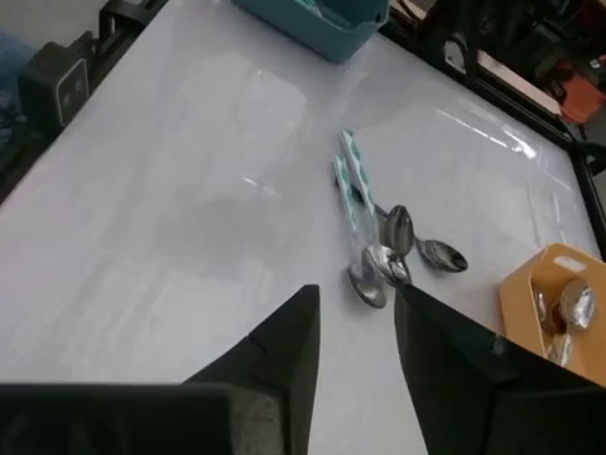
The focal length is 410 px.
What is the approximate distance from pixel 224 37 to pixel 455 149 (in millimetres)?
349

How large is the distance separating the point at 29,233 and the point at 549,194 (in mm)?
700

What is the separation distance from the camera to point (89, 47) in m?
0.35

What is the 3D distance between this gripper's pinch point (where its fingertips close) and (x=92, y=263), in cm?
24.3

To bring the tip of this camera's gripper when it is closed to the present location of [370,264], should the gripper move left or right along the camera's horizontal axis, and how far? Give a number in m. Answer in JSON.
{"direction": "right", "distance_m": 0.052}

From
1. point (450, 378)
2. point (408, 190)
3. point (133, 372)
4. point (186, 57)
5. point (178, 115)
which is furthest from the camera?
point (408, 190)

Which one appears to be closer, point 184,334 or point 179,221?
point 184,334

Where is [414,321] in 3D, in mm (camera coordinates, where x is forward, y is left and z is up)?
(87, -24, -20)

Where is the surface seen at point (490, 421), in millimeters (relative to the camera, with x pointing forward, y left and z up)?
(58, -27, -28)

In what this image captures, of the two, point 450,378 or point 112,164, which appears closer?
point 450,378

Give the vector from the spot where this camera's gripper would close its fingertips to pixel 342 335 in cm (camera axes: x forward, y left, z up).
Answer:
(24.5, -2.1, -7.5)

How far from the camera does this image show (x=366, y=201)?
443 millimetres

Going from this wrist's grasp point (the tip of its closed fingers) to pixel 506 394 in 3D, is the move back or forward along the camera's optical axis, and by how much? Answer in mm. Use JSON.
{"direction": "back", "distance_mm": 55}

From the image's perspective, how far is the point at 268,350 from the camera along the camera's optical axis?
0.07m

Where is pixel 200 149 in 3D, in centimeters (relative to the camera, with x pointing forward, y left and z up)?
(38.1, 9.5, 7.2)

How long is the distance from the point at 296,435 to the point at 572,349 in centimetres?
52.0

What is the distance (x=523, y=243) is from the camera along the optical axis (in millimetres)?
550

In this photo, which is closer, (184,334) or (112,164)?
(184,334)

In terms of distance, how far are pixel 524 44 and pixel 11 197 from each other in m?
3.23

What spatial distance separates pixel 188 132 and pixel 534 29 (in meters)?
3.07

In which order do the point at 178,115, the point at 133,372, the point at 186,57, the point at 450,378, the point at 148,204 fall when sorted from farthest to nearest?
the point at 186,57 → the point at 178,115 → the point at 148,204 → the point at 133,372 → the point at 450,378

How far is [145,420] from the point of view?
0.116 feet

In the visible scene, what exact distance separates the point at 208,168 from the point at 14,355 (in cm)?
20.2

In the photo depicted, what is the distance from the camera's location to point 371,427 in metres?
0.32

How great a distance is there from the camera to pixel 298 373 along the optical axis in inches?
2.62

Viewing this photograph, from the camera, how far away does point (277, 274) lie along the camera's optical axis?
1.158 feet

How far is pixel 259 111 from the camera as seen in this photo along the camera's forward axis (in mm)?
442
